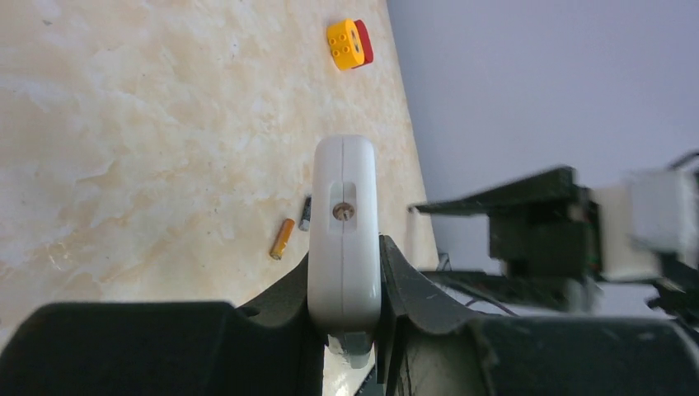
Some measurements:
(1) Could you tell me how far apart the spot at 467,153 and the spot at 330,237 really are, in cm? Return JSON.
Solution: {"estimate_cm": 76.1}
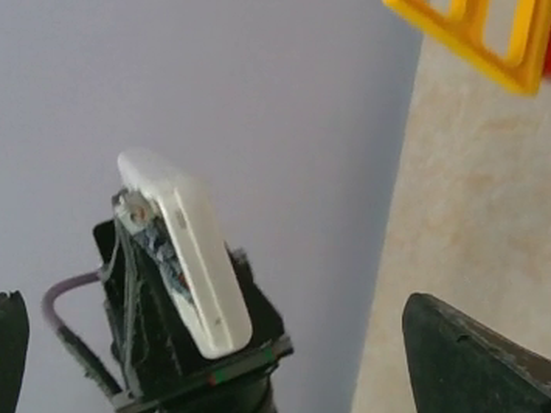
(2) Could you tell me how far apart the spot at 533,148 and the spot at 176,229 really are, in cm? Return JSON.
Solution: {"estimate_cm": 47.7}
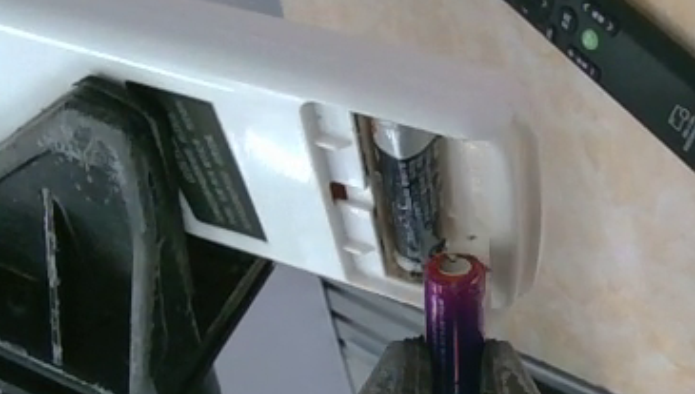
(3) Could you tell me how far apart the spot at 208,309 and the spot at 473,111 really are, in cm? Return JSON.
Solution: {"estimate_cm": 10.4}
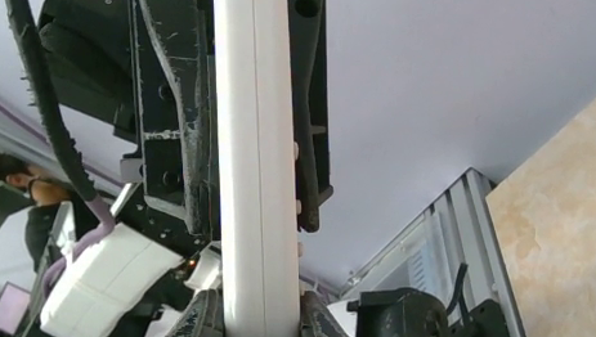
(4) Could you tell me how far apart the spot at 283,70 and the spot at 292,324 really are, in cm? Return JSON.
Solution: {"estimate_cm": 5.5}
